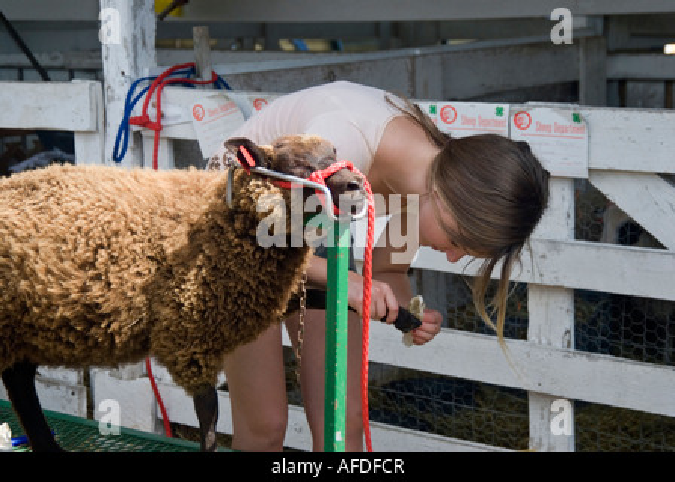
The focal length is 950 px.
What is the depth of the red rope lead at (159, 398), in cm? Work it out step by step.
Opposite edges: (146, 359), (170, 437)
True span ≈ 35.7 cm
Span in the image = √((170 - 146)² + (437 - 359)²) = 82 px
Depth = focal length · true span / span in the image = 950 · 35.7 / 82 = 413.6 cm
